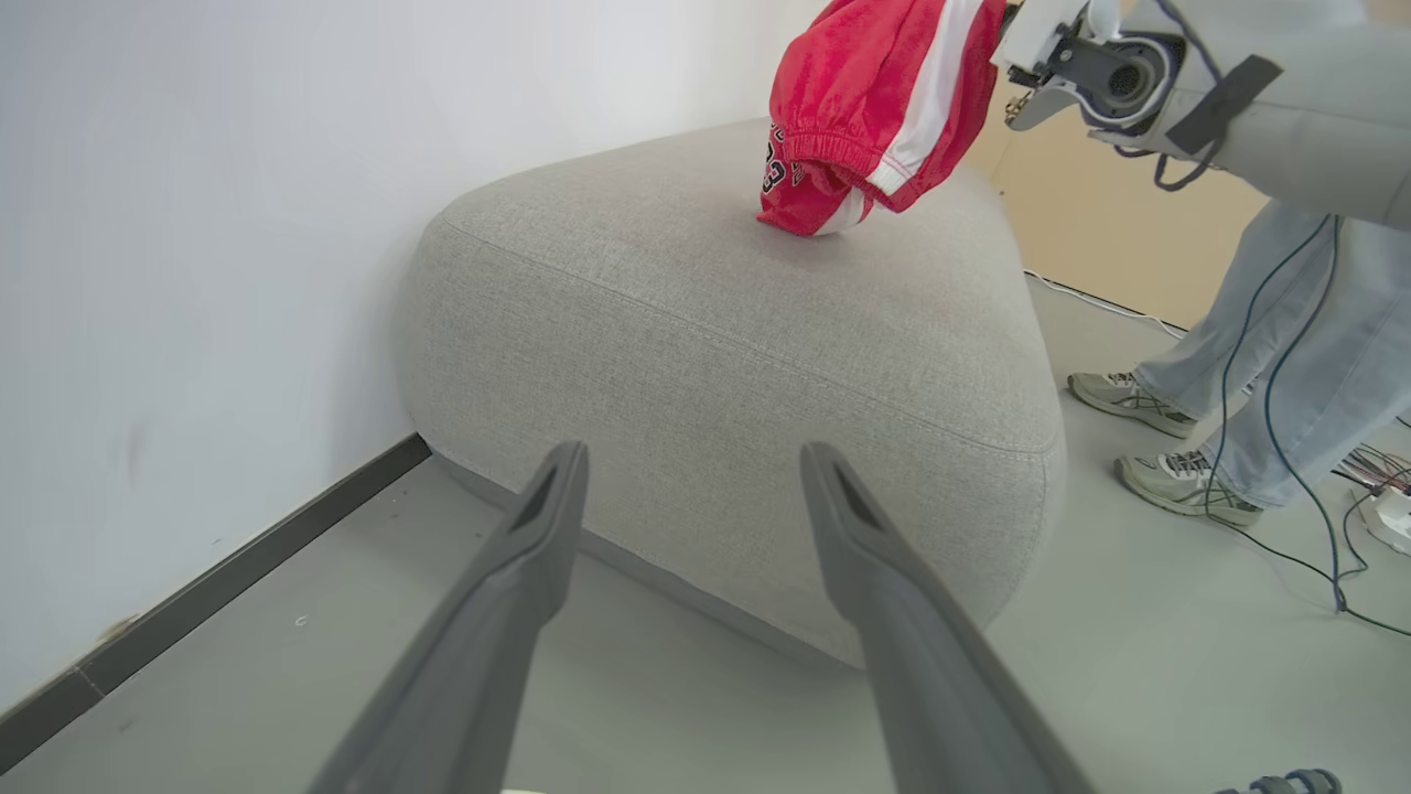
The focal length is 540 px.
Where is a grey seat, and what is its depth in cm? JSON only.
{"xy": [717, 331], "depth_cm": 37.2}
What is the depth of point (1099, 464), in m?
0.967
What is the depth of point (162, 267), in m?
0.318
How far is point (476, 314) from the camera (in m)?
0.414
